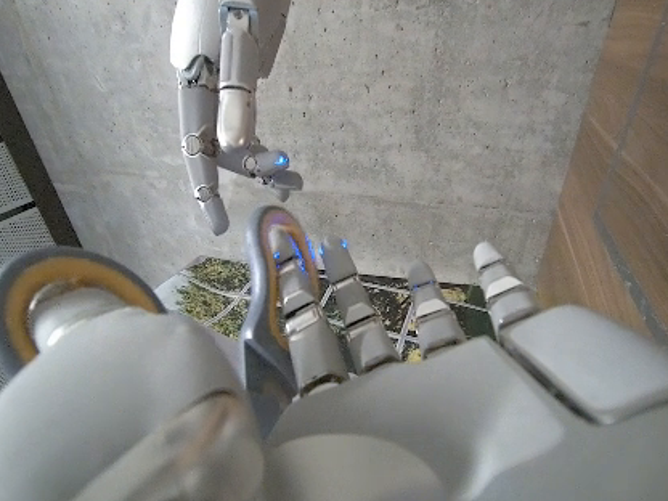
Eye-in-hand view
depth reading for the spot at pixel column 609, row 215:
47.1 centimetres
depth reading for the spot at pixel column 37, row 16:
98.3 centimetres
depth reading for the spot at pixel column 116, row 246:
130.5 centimetres
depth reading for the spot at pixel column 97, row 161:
114.4 centimetres
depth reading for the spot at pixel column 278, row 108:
85.3 centimetres
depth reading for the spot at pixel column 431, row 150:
77.3 centimetres
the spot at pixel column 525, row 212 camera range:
76.3 centimetres
